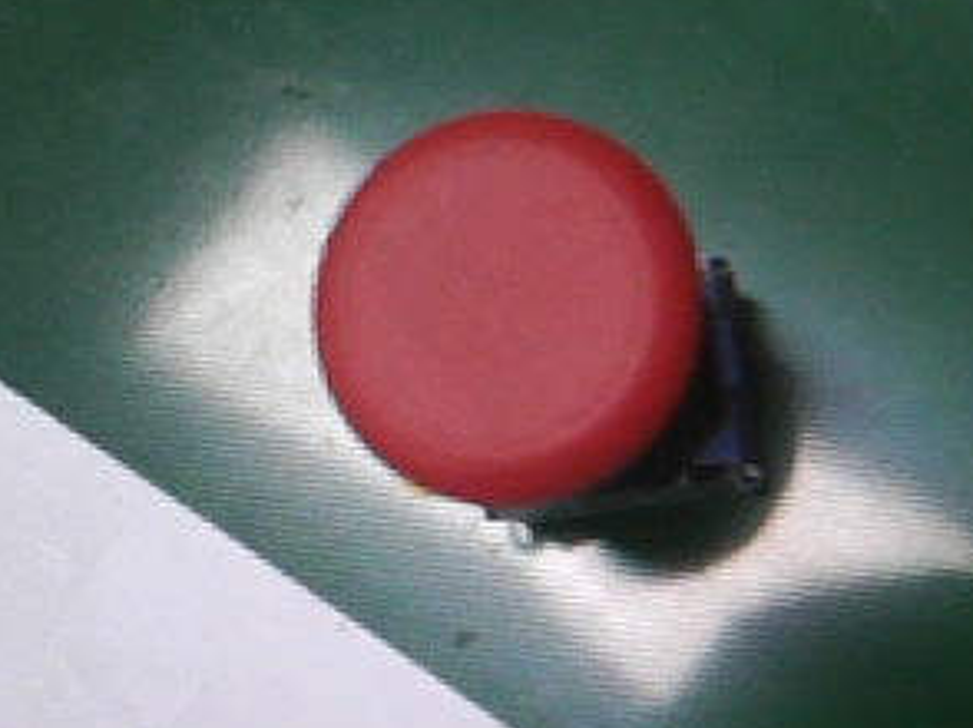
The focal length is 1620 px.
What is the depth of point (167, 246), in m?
0.233
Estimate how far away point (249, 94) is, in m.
0.235
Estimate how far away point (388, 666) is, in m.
0.290
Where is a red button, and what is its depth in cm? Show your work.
Pixel: (514, 273)
Edge pixels: (509, 114), (509, 507)
Size in pixels = 507 - 114 = 393 px
True size ≈ 3.6 cm
Distance from the camera = focal length * true size / size in pixels = 1620 * 3.6 / 393 = 14.8 cm
